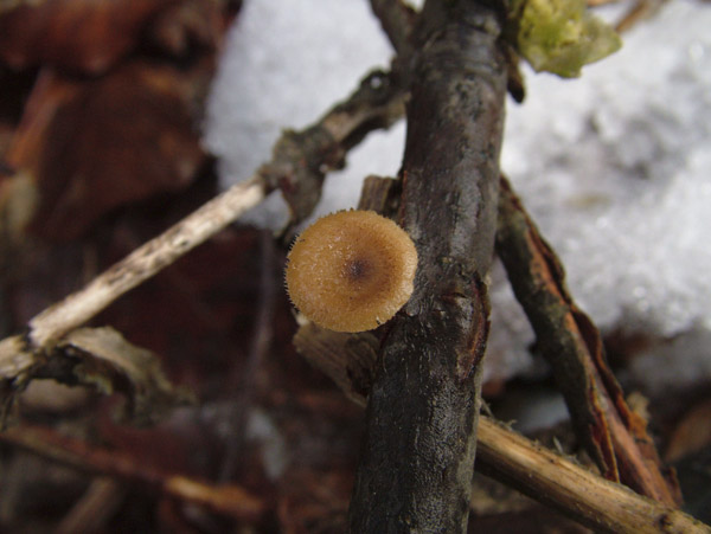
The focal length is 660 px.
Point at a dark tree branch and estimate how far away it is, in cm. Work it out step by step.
Position in the image: (577, 358)
Edge pixels: (501, 182), (663, 502)
Apparent size = √((663 − 501)² + (502 − 182)²) = 359 px
Actual size ≈ 4.5 cm
Depth = focal length × actual size ÷ apparent size = 660 × 4.5 ÷ 359 = 8.3 cm
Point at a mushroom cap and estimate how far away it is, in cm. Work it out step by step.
Position in the image: (351, 270)
Edge pixels: (289, 293), (415, 249)
Apparent size = √((415 − 289)² + (293 − 249)²) = 133 px
Actual size ≈ 1.4 cm
Depth = focal length × actual size ÷ apparent size = 660 × 1.4 ÷ 133 = 6.9 cm
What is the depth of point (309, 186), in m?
0.097
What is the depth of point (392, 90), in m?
0.100
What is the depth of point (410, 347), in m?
0.068
